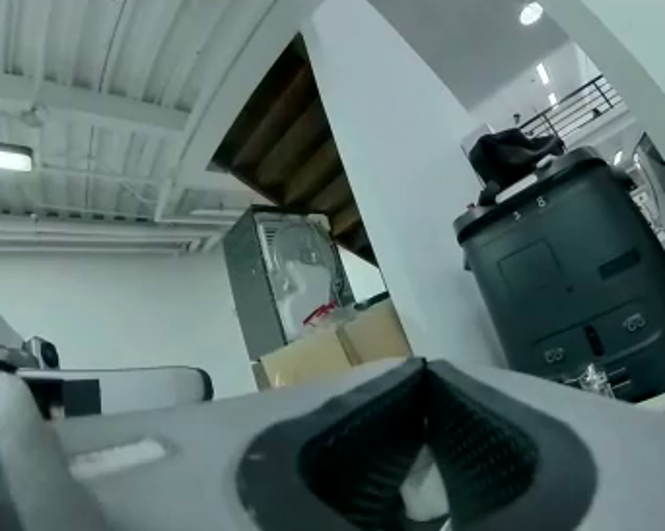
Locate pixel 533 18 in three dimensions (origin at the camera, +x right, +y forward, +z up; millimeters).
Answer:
(3491, 3432, 4625)

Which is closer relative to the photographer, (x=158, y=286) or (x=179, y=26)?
(x=179, y=26)

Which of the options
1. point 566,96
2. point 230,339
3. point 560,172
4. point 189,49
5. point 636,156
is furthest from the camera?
point 566,96

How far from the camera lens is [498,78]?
15.815 ft

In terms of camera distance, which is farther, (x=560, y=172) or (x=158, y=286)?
(x=158, y=286)

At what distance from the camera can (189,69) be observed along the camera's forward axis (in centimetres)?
167.3

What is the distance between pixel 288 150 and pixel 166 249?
1.829 metres

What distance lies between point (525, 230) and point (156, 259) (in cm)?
340.8

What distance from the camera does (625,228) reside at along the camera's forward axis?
507 mm

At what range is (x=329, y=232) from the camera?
207.3cm

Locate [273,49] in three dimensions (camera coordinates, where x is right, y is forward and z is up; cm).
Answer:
(-40.3, 144.4, 118.0)

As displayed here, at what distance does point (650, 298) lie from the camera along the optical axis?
463mm

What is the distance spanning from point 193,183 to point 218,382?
1.895 m

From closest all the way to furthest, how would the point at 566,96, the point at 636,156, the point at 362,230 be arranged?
1. the point at 636,156
2. the point at 362,230
3. the point at 566,96

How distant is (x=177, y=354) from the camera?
2.884 meters

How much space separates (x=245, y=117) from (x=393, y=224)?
175.4 centimetres

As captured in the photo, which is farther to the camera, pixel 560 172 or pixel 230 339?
pixel 230 339

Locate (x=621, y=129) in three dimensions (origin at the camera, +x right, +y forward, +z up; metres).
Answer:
(5.080, 3.258, 2.358)

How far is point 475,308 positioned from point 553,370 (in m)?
0.465

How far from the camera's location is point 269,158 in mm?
2416

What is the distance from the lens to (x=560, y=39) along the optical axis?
3798 millimetres

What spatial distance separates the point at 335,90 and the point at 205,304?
2791mm

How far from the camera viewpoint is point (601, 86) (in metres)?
3.580
